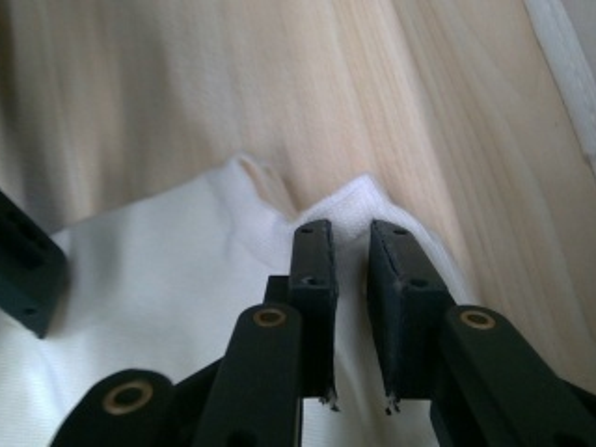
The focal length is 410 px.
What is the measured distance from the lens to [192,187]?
0.444ft

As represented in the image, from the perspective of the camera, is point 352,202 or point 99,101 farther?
point 99,101

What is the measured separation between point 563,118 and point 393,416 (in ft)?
0.31

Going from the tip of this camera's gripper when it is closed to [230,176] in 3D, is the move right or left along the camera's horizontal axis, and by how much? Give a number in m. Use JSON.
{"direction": "left", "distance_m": 0.033}

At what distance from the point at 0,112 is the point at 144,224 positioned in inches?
3.10

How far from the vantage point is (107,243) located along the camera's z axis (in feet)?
0.46

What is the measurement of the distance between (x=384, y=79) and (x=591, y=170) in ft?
0.21

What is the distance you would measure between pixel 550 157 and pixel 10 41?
7.85 inches

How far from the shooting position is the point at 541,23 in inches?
4.57

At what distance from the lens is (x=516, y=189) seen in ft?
0.37

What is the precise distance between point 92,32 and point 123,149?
0.166 ft

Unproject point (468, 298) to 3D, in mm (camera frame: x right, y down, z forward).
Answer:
(47, 21, 111)

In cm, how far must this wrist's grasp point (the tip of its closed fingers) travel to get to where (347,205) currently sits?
1.5

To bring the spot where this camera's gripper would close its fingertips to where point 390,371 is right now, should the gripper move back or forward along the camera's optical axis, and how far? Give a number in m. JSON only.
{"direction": "back", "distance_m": 0.041}

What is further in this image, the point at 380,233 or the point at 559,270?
the point at 559,270

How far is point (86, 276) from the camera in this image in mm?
136

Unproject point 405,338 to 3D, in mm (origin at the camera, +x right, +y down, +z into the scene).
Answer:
(18, 19, 68)

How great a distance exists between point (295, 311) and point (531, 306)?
7.8 cm

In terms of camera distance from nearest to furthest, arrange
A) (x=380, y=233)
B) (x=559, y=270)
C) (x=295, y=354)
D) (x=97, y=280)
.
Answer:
(x=295, y=354)
(x=380, y=233)
(x=559, y=270)
(x=97, y=280)

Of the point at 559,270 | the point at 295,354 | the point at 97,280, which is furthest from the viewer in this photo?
the point at 97,280

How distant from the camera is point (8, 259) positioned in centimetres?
10.3

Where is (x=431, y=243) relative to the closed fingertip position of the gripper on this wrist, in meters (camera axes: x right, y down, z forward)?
(0.026, -0.001, 0.002)

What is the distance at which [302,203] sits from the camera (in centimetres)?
12.7

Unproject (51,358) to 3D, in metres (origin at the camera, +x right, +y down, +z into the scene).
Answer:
(-0.076, 0.042, 0.127)

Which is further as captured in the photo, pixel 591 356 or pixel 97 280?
pixel 97 280

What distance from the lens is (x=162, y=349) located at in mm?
127

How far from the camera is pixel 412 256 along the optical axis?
0.254 ft
